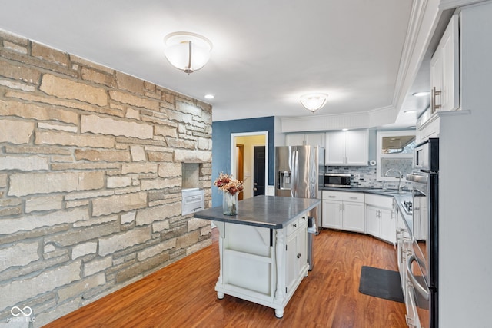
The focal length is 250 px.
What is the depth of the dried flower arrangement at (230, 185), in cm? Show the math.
Edge pixels: (217, 178), (242, 191)
Physical size ≈ 28.0 cm
Apparent size = √((242 − 217)² + (191 − 178)²) = 28 px
Distance = focal length × physical size ÷ apparent size = 250 × 28.0 ÷ 28 = 250.0 cm
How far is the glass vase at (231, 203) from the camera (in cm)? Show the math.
Edge pixels: (230, 193), (230, 215)
Physical size ≈ 21.3 cm
Apparent size = 215 − 193 = 22 px
Distance = focal length × physical size ÷ apparent size = 250 × 21.3 ÷ 22 = 242.0 cm
